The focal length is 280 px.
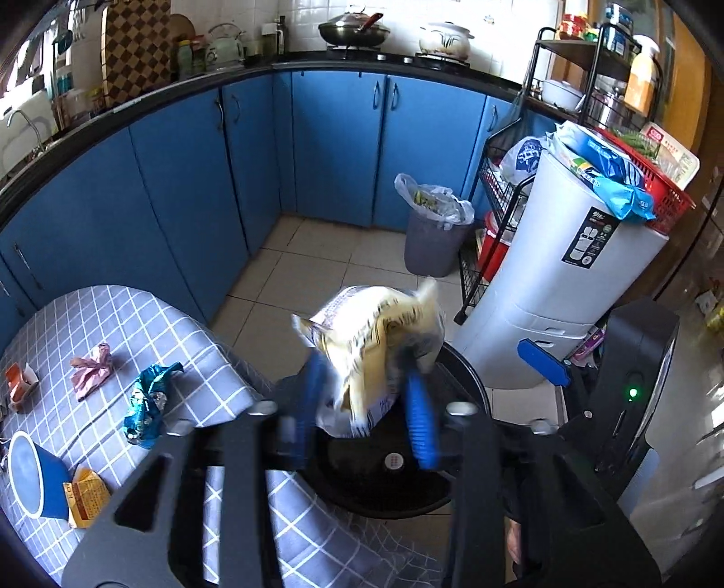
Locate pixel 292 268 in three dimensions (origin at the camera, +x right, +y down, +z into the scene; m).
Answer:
(-0.285, -0.093, 1.143)

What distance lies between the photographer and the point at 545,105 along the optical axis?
1.783 ft

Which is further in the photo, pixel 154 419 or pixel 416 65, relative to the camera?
pixel 416 65

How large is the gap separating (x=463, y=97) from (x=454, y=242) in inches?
22.46

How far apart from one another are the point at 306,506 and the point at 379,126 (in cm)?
111.9

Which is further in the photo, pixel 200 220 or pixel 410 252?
pixel 410 252

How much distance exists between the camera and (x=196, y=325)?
9.29 inches

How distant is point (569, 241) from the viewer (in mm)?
418

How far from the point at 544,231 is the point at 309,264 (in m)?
0.912

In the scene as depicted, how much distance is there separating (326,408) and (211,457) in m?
0.051

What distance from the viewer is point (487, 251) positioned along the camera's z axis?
858 mm

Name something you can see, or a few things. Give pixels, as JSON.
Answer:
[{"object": "crumpled yellow-and-clear plastic snack bag", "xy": [376, 348]}]

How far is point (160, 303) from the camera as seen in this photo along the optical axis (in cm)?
24.3

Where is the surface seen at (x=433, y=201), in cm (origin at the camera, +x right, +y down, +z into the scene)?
(27.6, -34.4, 100.5)

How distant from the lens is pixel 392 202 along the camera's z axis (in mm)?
1205

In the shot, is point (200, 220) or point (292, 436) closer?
point (292, 436)

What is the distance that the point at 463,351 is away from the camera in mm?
835

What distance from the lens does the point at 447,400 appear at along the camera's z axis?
0.080m
